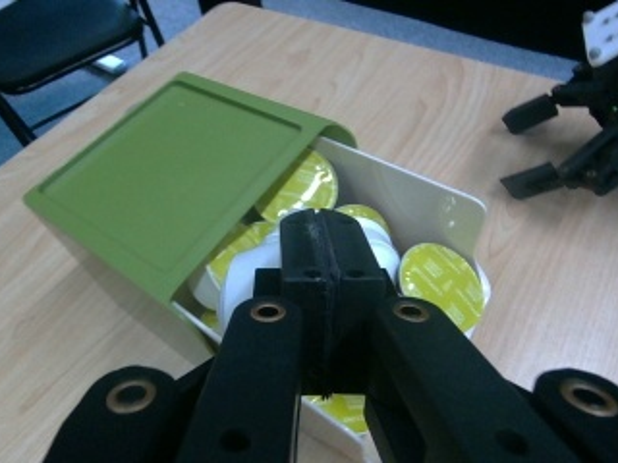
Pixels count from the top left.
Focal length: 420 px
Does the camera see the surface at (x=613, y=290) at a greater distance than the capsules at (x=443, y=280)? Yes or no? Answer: yes
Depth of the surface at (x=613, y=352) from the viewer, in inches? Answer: Roughly 11.4 inches from the viewpoint.
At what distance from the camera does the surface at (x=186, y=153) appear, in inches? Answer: Approximately 9.5 inches.
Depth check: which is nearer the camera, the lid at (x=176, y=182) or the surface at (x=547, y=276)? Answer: The lid at (x=176, y=182) is in front.
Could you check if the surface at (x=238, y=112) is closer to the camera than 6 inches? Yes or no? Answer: no
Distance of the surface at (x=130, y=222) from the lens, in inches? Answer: 8.4 inches or so.
